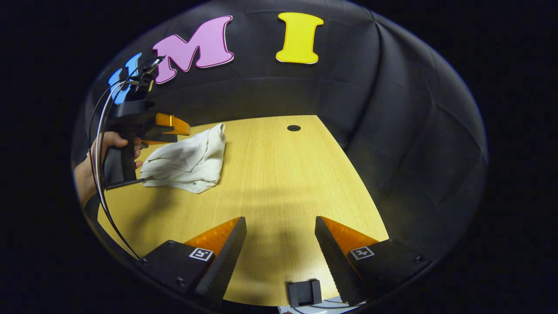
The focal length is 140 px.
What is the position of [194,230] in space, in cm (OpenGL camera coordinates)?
(-19.5, -17.9, -23.5)

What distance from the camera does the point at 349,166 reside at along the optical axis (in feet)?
1.22

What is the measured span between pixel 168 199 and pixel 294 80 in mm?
667

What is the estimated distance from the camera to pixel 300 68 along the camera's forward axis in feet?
1.44

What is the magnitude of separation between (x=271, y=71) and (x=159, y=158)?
551 millimetres

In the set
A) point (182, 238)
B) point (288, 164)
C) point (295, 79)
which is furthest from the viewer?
point (295, 79)

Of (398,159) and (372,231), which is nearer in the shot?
(372,231)

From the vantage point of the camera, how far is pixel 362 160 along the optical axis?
2.053 ft

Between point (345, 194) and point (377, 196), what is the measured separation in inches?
18.67

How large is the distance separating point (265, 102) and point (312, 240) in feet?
1.95

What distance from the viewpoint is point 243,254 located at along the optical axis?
7.98 inches

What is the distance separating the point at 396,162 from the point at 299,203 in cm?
51.6

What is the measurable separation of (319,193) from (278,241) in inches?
6.15

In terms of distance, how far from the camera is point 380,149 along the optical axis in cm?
52.3

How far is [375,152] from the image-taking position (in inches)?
21.74

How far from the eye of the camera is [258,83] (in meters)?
0.48

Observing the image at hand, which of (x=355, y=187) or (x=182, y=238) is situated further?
(x=355, y=187)

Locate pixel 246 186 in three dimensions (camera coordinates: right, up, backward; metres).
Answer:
(-0.085, -0.073, -0.340)

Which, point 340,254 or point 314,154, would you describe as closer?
point 340,254

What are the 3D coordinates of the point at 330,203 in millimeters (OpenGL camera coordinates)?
(114, -111, -287)

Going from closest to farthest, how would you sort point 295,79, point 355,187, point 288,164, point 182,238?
point 182,238 → point 355,187 → point 288,164 → point 295,79

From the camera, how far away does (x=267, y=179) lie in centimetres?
35.3

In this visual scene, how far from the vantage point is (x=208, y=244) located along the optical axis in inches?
3.24
